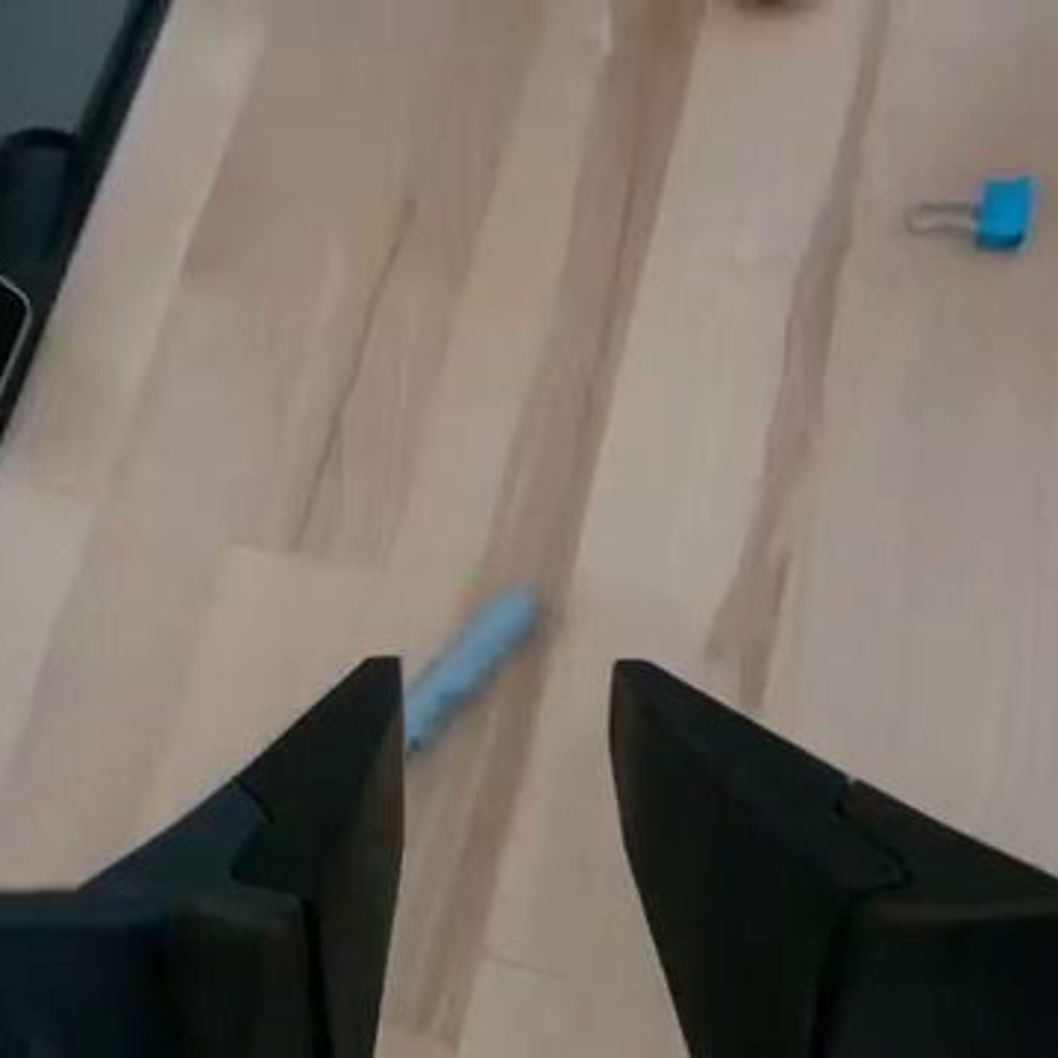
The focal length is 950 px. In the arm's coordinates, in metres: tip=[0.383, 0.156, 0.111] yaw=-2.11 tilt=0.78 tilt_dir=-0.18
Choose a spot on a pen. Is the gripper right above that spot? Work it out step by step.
Pen: at (465, 662)
Where the gripper would land: (627, 788)
Offset right in the picture ≈ -0.033 m
Offset up in the picture ≈ 0.028 m
Picture right, in the arm's axes = (cos(yaw), sin(yaw)) = (cos(-2.11), sin(-2.11)) = (-0.513, -0.858)
Picture up, in the arm's axes = (-sin(yaw), cos(yaw)) = (0.858, -0.513)
Move = offset right × picture right + offset up × picture up = -0.033 × (-0.513, -0.858) + 0.028 × (0.858, -0.513) = (0.041, 0.014) m
Target = tip + move = (0.383, 0.156) + (0.041, 0.014) = (0.424, 0.170) m
Distance to move = √(0.041² + 0.014²) = 0.043 m
Lined up (within 0.02 m)? 0.043 ≥ 0.02, so no
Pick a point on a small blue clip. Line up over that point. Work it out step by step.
Small blue clip: at (988, 204)
Where the gripper would land: (627, 788)
Offset right in the picture ≈ 0.095 m
Offset up in the picture ≈ 0.128 m
Picture right, in the arm's axes = (cos(yaw), sin(yaw)) = (cos(-2.11), sin(-2.11)) = (-0.513, -0.858)
Picture up, in the arm's axes = (-sin(yaw), cos(yaw)) = (0.858, -0.513)
Move = offset right × picture right + offset up × picture up = 0.095 × (-0.513, -0.858) + 0.128 × (0.858, -0.513) = (0.061, -0.147) m
Target = tip + move = (0.383, 0.156) + (0.061, -0.147) = (0.444, 0.009) m
Distance to move = √(0.061² + (-0.147)²) = 0.159 m
Lined up already (within 0.02 m)? 0.159 ≥ 0.02, so no
